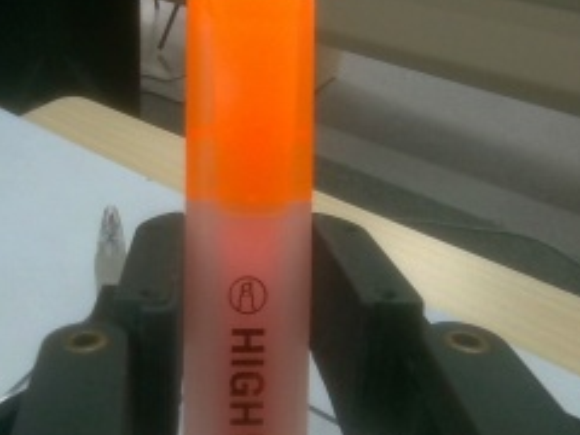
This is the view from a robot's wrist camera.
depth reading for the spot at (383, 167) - 181 cm
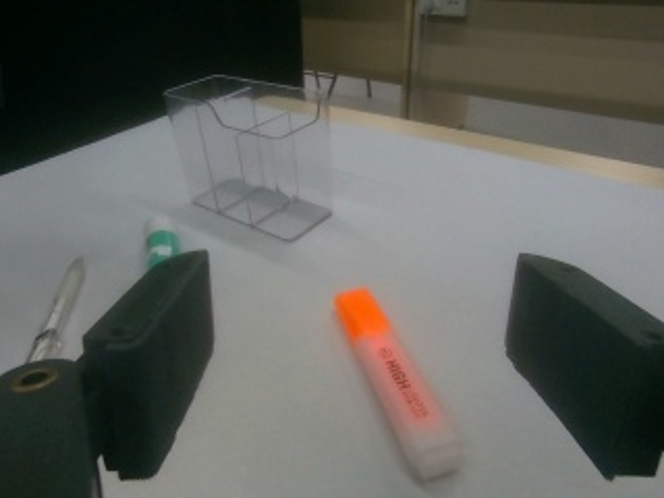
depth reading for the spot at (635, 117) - 146 cm
